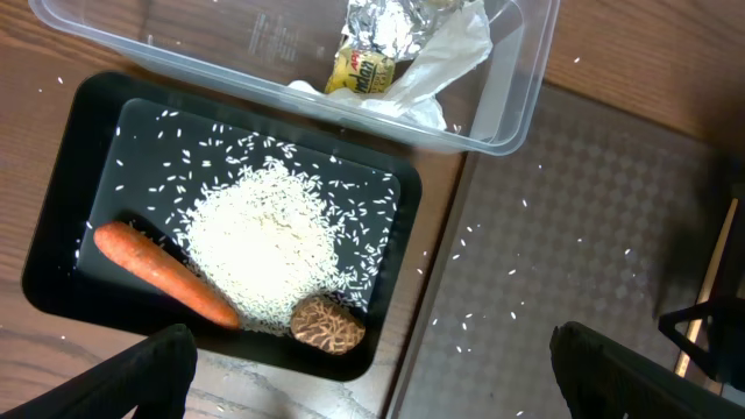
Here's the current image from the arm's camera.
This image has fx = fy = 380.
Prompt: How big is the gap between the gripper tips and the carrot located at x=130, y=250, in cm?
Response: 28.0 cm

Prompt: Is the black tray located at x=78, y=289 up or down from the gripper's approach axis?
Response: down

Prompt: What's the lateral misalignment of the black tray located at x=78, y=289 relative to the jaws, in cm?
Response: 25.1 cm to the left

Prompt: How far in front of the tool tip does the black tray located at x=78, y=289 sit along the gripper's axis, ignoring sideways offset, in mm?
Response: 183 mm

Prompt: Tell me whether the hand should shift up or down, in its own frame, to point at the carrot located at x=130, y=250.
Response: down

